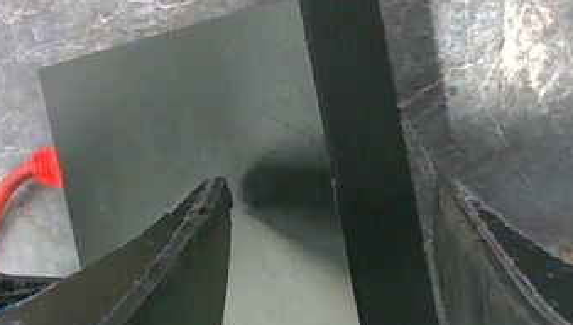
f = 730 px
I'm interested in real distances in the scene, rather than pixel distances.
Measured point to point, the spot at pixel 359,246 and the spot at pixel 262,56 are 4 cm apart.
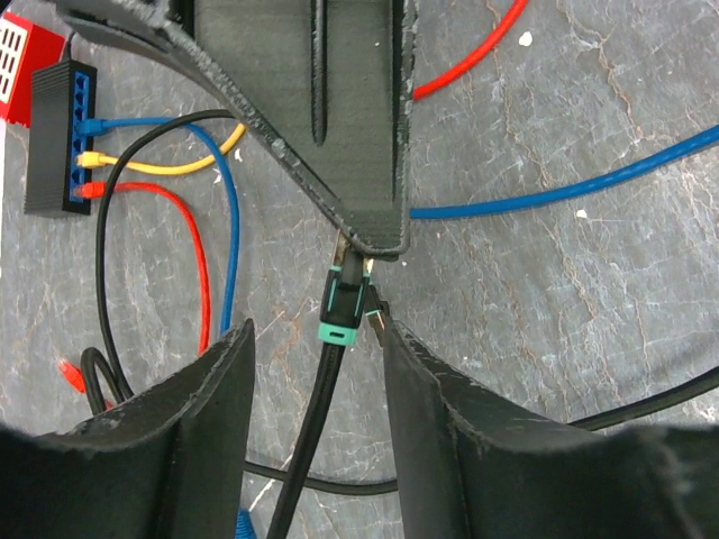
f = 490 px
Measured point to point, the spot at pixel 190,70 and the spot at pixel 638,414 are 22 cm apart.
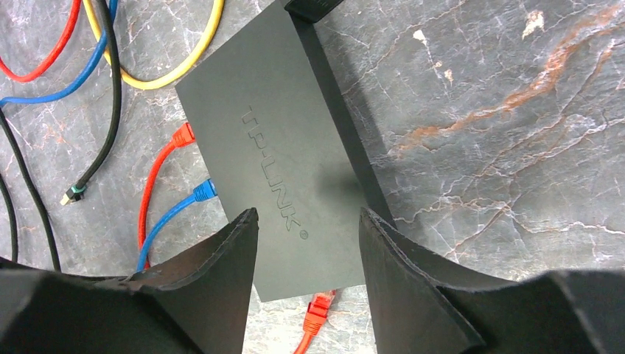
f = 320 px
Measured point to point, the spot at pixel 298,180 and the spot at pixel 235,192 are 5 cm apart.
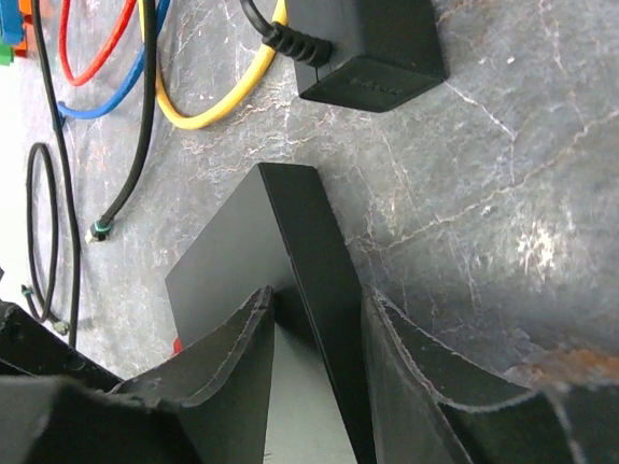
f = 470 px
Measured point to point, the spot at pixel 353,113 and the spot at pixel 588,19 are 7 cm apart.
